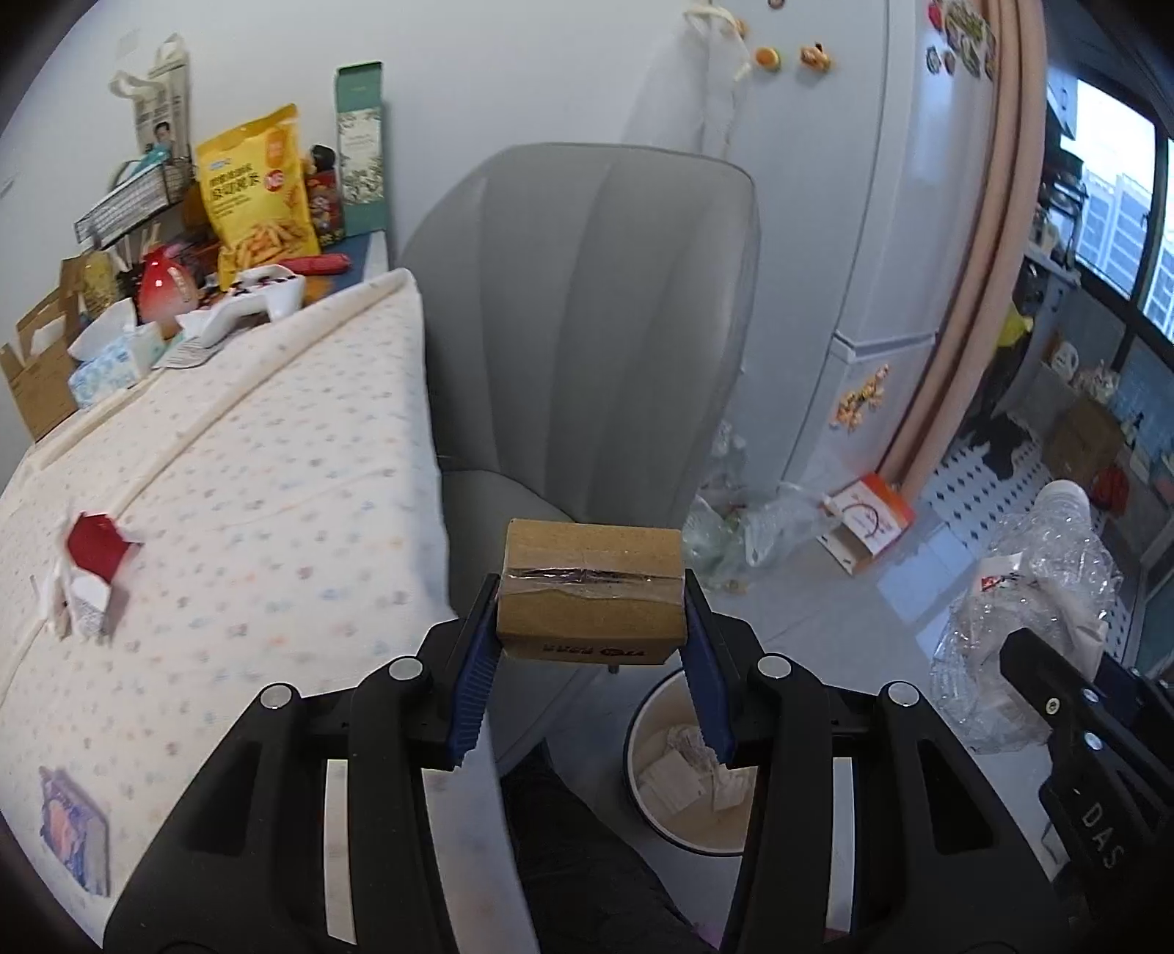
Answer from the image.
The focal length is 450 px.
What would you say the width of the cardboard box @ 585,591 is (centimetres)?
4.4 centimetres.

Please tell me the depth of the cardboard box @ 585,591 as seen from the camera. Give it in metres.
0.104 metres.

